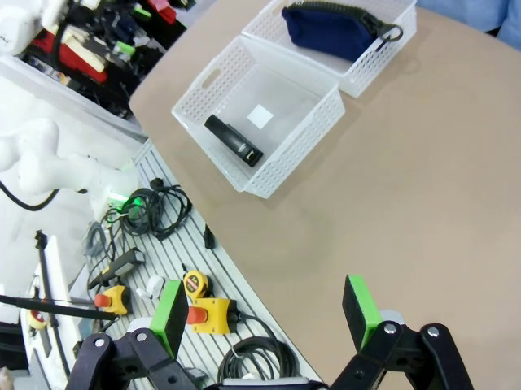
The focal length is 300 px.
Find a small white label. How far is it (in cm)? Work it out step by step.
Position in the image: (260, 116)
Edge pixels: (253, 124), (266, 108)
Apparent size = sqrt((266 - 253)^2 + (124 - 108)^2) = 21 px
Physical size: about 3.9 cm
Distance from the camera = focal length * physical size / apparent size = 300 * 3.9 / 21 = 55.7 cm
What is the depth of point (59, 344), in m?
0.75
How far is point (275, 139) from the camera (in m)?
0.51
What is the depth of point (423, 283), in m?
0.32
